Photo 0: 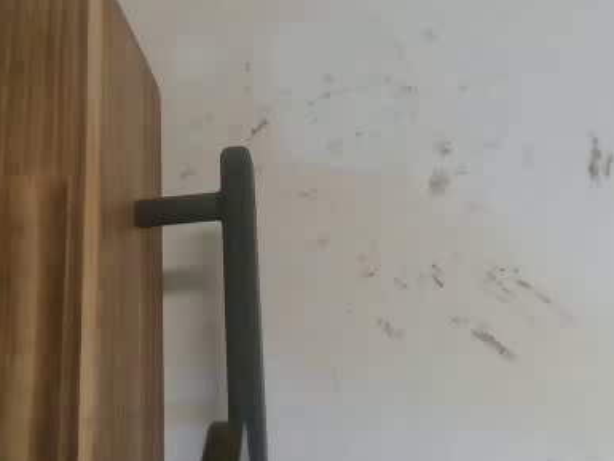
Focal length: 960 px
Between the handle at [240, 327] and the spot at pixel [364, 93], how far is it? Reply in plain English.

From the spot at pixel [364, 93] to the handle at [240, 327] it is 17.3 centimetres.

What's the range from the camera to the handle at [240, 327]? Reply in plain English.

Looking through the camera, the handle at [240, 327] is about 42.4 centimetres away.

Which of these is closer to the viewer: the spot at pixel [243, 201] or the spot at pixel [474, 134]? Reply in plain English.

Looking at the spot at pixel [243, 201] and the spot at pixel [474, 134], what sits nearer the lens is the spot at pixel [243, 201].

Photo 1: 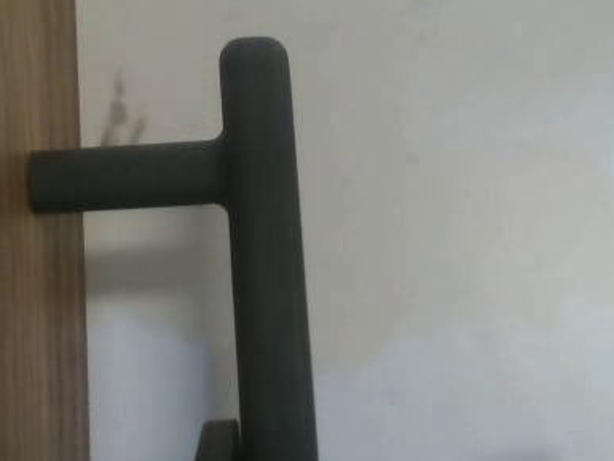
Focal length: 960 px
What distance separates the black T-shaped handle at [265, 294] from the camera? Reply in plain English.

The estimated depth of the black T-shaped handle at [265, 294] from the camera is 17.9 centimetres.

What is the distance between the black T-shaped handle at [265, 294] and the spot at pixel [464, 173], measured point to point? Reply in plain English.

Taking depth into account, the black T-shaped handle at [265, 294] and the spot at pixel [464, 173] are 10.7 centimetres apart.

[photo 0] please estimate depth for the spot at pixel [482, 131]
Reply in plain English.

From where the picture was taken, the spot at pixel [482, 131] is about 51.6 centimetres away.

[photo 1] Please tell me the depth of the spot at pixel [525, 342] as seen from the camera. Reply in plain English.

The distance between the camera and the spot at pixel [525, 342] comes out to 25.8 centimetres.

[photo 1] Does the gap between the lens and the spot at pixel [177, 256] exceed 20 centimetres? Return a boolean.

True

